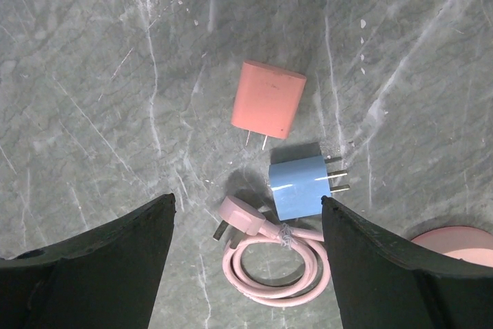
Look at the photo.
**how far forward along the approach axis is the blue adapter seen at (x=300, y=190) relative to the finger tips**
1.6 inches

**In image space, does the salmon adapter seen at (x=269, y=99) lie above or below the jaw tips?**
above

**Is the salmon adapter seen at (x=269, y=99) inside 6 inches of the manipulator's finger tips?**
yes

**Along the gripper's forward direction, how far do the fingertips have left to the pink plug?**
1.2 inches

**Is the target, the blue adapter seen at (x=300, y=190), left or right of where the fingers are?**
right

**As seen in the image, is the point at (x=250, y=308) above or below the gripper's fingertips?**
below

